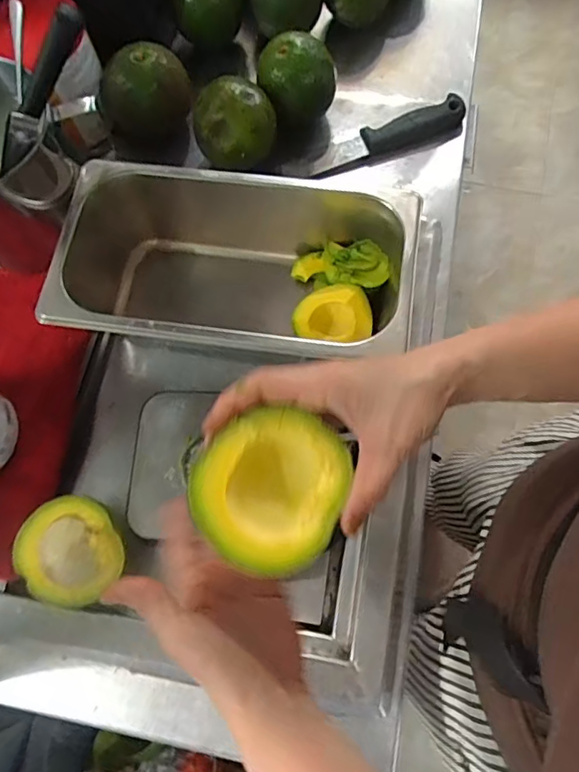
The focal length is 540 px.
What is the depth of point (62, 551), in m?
0.420
